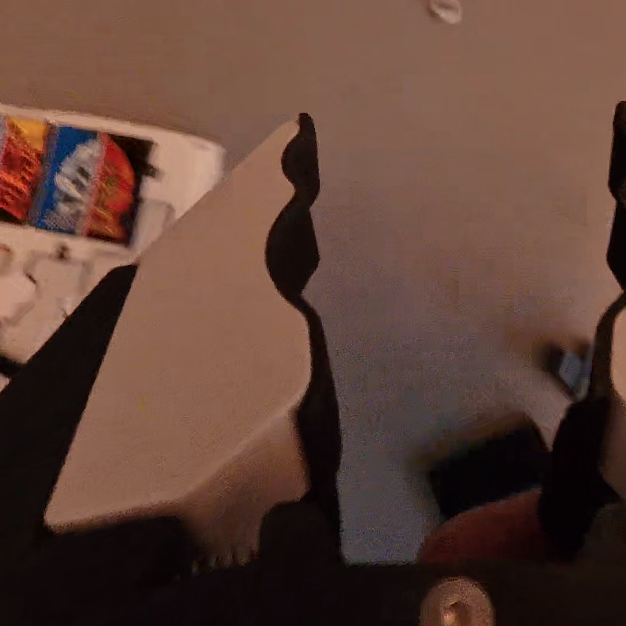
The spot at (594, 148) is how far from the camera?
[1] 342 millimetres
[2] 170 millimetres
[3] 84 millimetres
2
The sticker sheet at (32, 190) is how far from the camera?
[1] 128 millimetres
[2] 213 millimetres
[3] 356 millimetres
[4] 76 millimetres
2
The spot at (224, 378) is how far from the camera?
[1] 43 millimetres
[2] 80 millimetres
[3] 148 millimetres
2
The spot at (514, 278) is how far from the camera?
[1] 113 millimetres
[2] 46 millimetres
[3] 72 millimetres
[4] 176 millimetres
4
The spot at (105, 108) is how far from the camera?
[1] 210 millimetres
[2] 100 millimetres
1
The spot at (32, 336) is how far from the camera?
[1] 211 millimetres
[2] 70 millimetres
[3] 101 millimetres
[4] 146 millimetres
1
